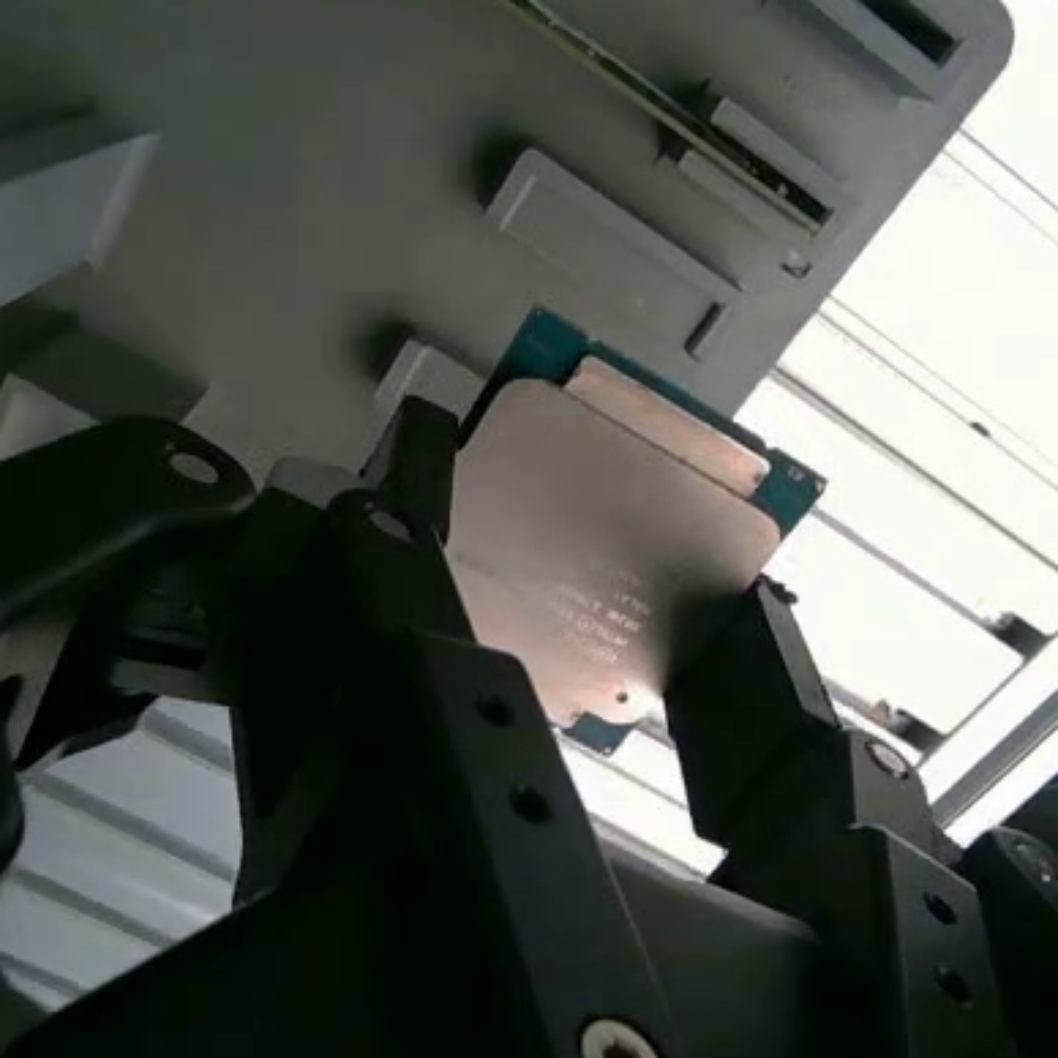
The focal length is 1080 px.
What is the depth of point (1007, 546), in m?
0.279
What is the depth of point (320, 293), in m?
0.243
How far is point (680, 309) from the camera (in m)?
0.233
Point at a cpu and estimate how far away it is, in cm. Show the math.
Location: (639, 527)
Opposite edges: (456, 456), (704, 609)
Apparent size = √((704 - 456)² + (609 - 456)²) = 291 px
Real size ≈ 3.9 cm
Distance from the camera = focal length · real size / apparent size = 1080 · 3.9 / 291 = 14.5 cm
